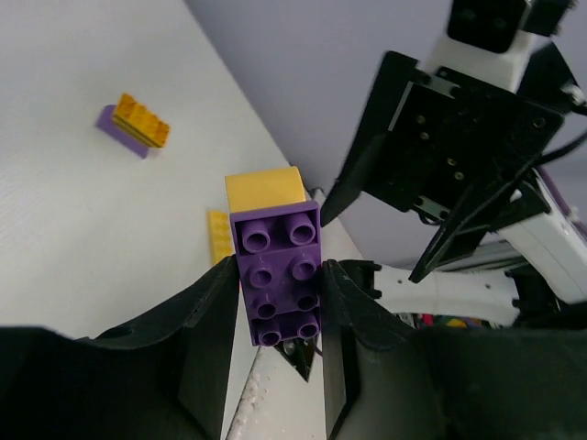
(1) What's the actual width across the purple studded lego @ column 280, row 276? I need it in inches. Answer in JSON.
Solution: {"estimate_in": 1.2}
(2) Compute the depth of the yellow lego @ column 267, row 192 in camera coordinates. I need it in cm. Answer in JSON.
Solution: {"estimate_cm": 14.6}
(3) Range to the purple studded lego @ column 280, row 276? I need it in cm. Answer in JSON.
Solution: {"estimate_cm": 13.2}
